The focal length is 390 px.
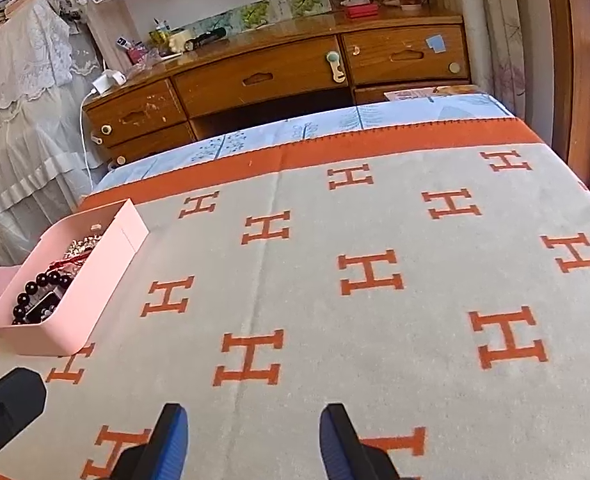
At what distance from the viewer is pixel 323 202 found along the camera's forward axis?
0.384 m

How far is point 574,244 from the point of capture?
264 mm

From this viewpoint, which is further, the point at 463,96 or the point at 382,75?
the point at 382,75

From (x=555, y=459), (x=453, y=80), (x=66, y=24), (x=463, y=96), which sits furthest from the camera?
(x=66, y=24)

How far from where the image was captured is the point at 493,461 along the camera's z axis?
0.529 ft

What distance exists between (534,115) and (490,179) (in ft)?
2.505

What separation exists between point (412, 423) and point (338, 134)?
0.390m

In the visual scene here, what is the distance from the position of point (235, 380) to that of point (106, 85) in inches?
49.89

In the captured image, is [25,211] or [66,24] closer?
[66,24]

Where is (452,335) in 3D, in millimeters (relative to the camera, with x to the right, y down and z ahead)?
(102, 57, 231)

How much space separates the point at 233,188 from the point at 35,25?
1.269 meters

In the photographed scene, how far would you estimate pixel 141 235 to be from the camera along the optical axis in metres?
0.416

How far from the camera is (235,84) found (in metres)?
1.069

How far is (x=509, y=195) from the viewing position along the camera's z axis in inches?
12.96

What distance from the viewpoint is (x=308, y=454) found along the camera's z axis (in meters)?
0.191

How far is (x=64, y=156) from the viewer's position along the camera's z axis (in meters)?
1.174

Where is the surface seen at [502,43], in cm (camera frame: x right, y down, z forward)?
(55.3, -54.2, 84.0)
